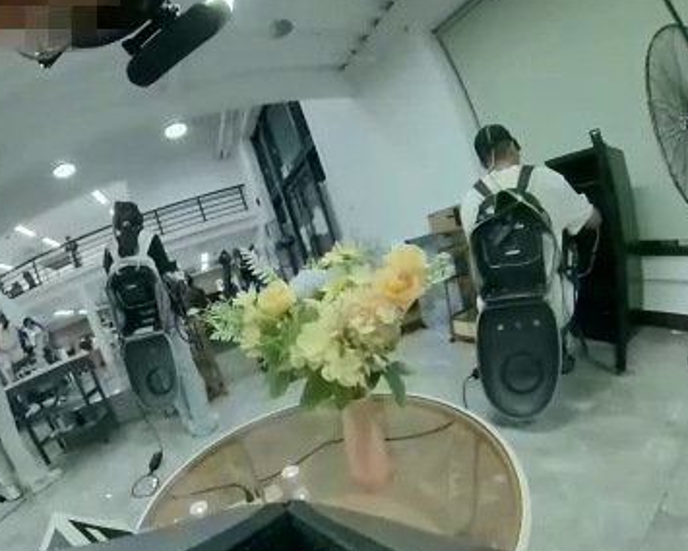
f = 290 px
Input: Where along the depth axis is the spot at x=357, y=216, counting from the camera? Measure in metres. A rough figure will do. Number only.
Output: 4.1
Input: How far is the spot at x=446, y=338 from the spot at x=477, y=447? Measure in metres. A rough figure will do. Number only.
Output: 1.9
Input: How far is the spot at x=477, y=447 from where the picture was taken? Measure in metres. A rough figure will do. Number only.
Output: 0.4
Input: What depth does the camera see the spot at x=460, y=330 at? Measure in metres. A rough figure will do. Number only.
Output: 2.1
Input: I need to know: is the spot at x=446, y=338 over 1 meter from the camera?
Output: yes
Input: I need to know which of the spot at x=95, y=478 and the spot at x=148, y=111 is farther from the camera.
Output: spot at x=148, y=111
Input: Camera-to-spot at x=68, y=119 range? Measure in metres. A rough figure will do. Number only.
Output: 1.9
